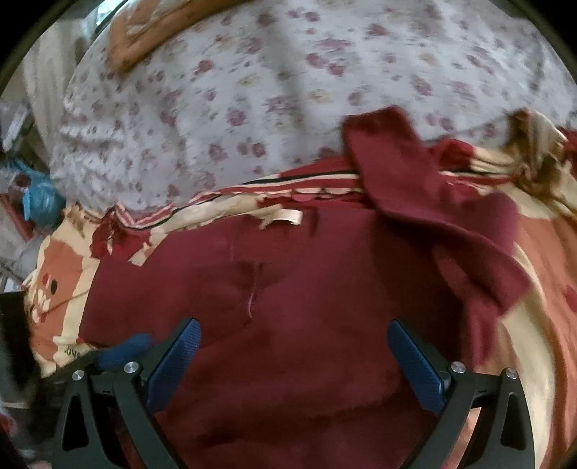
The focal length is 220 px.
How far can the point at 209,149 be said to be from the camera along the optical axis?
0.29 metres

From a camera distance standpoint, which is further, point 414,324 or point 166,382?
point 414,324

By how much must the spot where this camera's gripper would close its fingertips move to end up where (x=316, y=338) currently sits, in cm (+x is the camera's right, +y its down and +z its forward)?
(1.8, 2.5, 2.5)

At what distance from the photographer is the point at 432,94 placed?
0.19 metres

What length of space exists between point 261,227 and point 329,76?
215mm

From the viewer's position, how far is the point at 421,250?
0.16m

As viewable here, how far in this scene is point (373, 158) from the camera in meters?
0.23

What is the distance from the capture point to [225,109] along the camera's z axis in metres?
0.25

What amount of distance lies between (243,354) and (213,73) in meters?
0.35

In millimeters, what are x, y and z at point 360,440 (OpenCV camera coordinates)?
(41, 108, 91)

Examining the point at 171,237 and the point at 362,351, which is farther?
the point at 171,237

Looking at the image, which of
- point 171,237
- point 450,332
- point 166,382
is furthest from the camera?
point 171,237

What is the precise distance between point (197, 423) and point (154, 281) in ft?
0.60

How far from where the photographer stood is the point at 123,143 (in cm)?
31.7

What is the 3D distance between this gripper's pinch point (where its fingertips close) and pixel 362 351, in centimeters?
5.6

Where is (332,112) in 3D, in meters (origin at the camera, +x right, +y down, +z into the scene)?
(0.052, -0.178, 0.232)

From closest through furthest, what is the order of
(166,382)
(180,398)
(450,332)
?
(166,382) → (450,332) → (180,398)

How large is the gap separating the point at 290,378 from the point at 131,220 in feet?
1.43

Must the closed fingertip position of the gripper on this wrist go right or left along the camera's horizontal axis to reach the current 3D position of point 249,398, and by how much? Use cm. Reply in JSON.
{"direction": "left", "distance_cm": 3.0}

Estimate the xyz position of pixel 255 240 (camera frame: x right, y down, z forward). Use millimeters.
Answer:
(-39, -17, 248)

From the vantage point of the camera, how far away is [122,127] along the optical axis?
0.30m

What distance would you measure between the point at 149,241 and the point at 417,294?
404 millimetres

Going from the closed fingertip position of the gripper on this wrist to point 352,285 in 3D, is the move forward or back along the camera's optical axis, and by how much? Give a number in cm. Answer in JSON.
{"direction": "forward", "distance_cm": 4.6}

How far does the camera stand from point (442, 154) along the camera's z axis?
215 millimetres

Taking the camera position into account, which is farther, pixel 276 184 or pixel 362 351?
pixel 276 184

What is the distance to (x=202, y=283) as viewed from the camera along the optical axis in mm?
227

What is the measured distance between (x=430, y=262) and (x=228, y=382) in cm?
18.6
